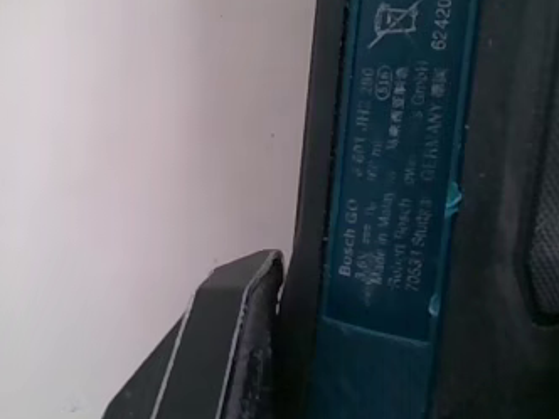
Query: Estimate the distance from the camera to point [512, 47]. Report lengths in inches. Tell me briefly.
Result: Roughly 2.7 inches.
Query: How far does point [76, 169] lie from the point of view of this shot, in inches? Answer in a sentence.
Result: Point [76, 169] sits about 5.0 inches away.
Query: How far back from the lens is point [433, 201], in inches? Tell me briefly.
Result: Estimated at 2.8 inches.
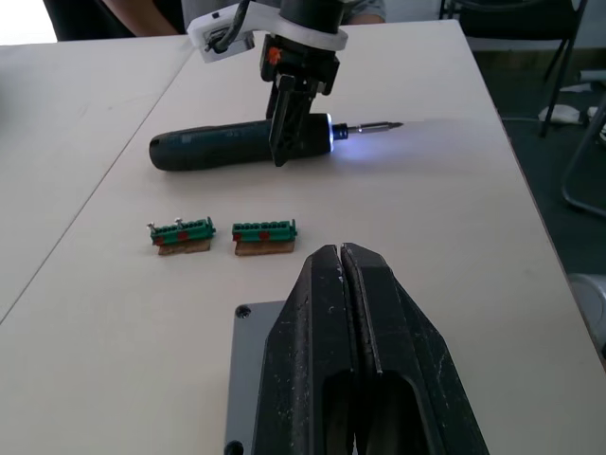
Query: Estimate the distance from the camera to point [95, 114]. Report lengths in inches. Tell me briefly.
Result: Roughly 17.5 inches.
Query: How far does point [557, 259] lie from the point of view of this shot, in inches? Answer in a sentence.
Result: Point [557, 259] sits about 9.4 inches away.
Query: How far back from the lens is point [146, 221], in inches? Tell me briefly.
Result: Estimated at 11.7 inches.
